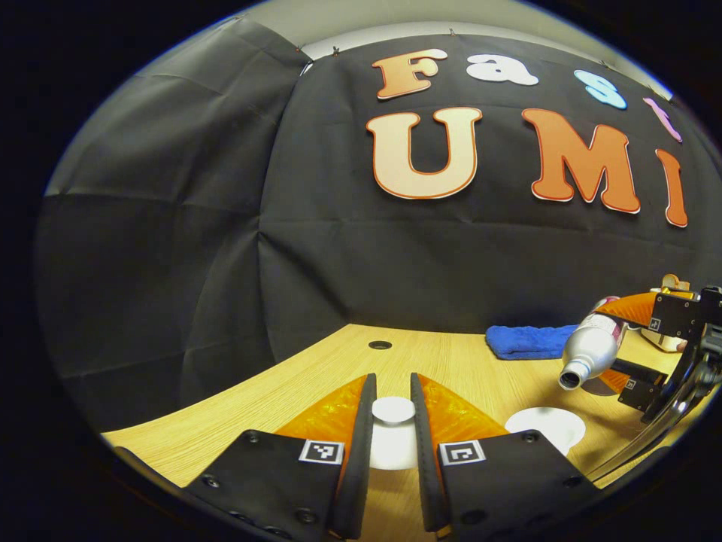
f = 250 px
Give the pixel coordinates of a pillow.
I can't see the pillow here.
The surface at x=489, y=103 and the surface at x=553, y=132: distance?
Around 20.6 centimeters, point to point.
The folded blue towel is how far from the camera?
The folded blue towel sits about 43.0 centimeters away.
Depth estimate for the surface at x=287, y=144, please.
Maybe 64.1 centimeters.
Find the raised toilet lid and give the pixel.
I can't tell, because I don't see any raised toilet lid.
